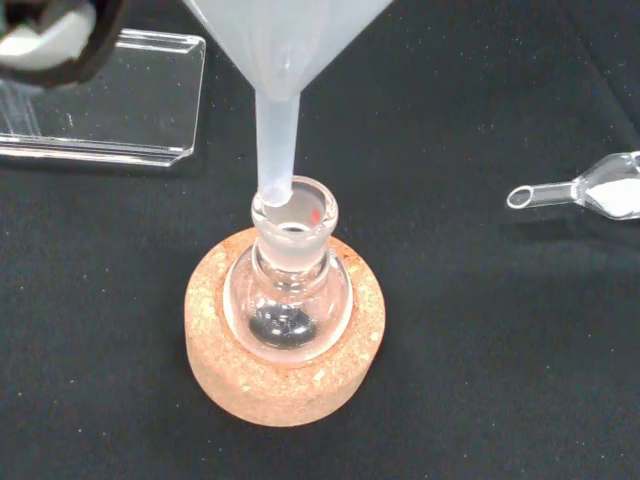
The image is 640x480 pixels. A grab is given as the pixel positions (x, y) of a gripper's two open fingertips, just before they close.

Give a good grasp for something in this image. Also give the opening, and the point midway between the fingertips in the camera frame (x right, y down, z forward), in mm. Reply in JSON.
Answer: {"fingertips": [[203, 240], [362, 239]], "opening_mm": 55, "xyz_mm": [-13, 0, 210]}

